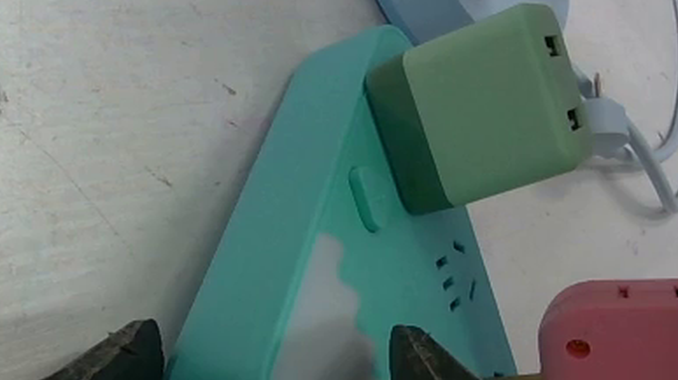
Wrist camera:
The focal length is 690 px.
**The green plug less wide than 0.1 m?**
Yep.

